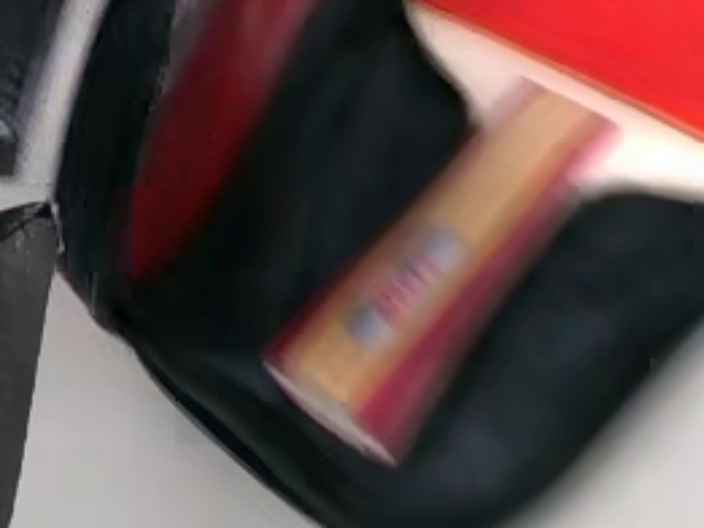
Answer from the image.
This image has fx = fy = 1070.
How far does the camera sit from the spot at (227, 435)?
0.238 metres
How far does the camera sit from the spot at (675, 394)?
0.248 metres
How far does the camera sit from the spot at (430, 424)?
0.238 metres
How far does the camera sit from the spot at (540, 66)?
0.278 metres
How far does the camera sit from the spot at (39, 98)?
0.130 metres
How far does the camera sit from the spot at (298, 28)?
0.286 metres
